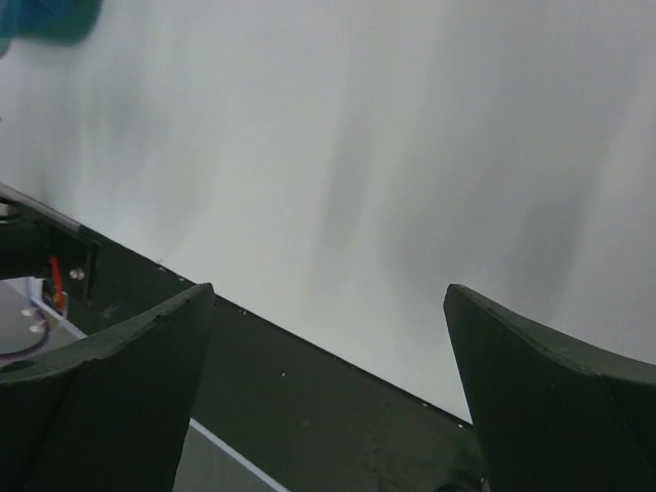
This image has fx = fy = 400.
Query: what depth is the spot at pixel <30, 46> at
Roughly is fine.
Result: 19 inches
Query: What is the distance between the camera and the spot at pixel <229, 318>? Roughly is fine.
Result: 13 inches
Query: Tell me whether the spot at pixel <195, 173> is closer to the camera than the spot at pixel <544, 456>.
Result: Nope
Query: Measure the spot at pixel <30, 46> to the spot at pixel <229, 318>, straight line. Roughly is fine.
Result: 17 inches
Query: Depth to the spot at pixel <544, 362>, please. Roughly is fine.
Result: 3 inches
